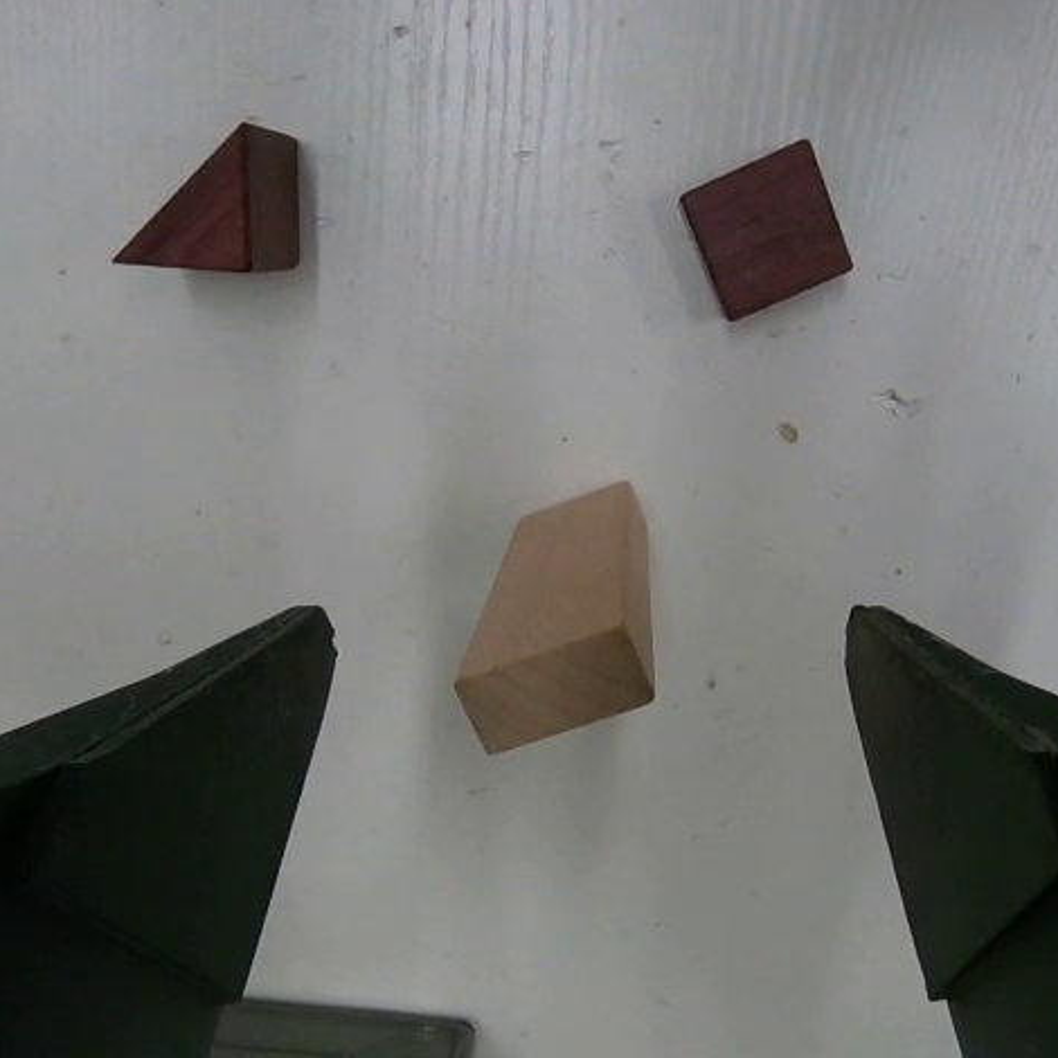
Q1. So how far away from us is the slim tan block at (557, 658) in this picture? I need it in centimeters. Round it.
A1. 14 centimeters

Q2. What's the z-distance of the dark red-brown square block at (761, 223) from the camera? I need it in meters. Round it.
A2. 0.19 meters

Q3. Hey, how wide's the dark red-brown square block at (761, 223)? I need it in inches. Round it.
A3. 1 inch

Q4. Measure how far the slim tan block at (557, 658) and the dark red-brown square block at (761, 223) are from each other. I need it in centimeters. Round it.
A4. 11 centimeters

